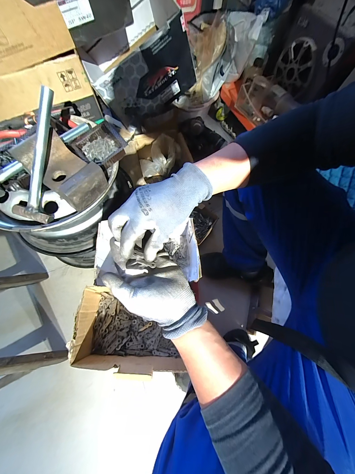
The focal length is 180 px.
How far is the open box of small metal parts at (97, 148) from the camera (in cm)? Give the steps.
Edge pixels: (79, 156), (116, 128)
Physical size: about 12.2 cm
Apparent size = sqrt((116 - 79)^2 + (156 - 128)^2) = 46 px
Distance = focal length * physical size / apparent size = 180 * 12.2 / 46 = 47.7 cm
